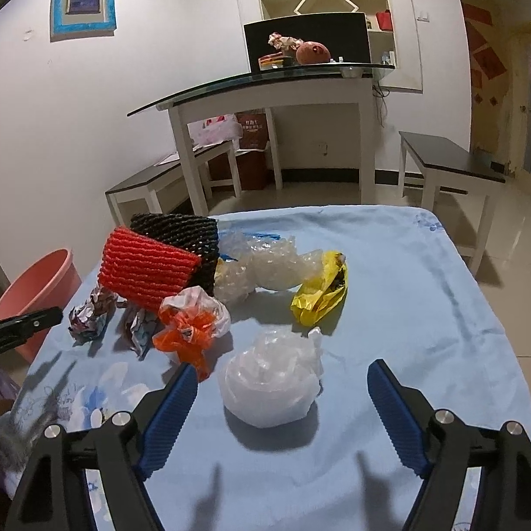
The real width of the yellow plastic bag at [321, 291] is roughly four centimetres.
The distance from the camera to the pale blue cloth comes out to twenty-five centimetres.
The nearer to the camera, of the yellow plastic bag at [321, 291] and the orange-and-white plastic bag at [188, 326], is the orange-and-white plastic bag.
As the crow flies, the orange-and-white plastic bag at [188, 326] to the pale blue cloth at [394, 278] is twenty centimetres.
